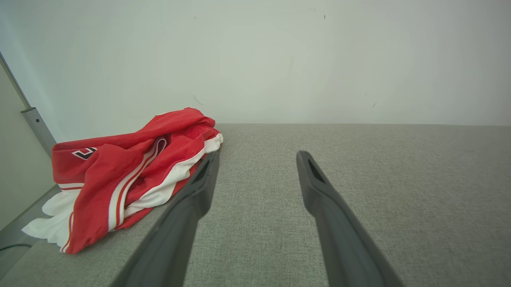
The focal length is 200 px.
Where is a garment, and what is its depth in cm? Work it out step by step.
Pixel: (121, 172)
Endpoints: (99, 137), (140, 219)
Span in the image = sqrt((140 - 99)^2 + (219 - 137)^2) = 92 px
Actual span: about 12.1 cm
Depth = focal length * actual span / span in the image = 200 * 12.1 / 92 = 26.3 cm
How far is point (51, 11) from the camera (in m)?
0.556
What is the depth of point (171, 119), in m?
0.341
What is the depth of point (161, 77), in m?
0.606
